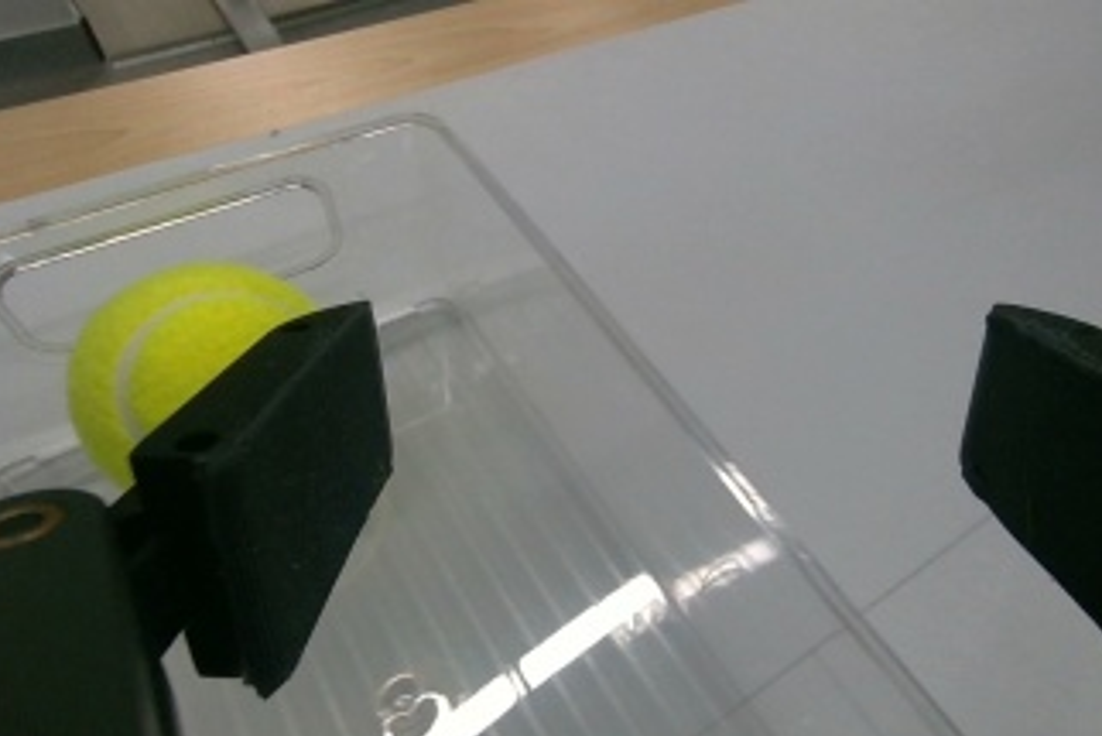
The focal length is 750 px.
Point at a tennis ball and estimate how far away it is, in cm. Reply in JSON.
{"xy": [183, 320], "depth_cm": 18.0}
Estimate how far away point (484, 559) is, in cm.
21.4
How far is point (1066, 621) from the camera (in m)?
0.223
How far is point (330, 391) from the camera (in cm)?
8.6
